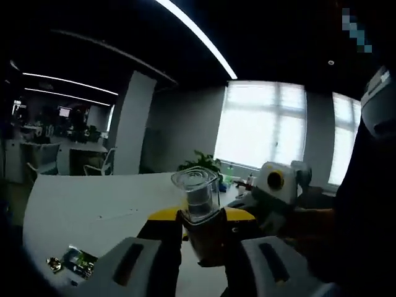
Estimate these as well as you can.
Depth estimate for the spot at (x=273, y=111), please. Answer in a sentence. The depth is 2.19 metres.
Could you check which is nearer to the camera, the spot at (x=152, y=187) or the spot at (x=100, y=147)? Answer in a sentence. That would be the spot at (x=152, y=187).
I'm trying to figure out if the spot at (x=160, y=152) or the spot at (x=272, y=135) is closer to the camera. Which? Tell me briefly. Going with the spot at (x=272, y=135).
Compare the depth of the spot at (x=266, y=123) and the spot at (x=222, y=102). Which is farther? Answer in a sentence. The spot at (x=222, y=102) is farther.
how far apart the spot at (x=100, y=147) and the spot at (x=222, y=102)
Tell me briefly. Estimated: 2.87 metres.
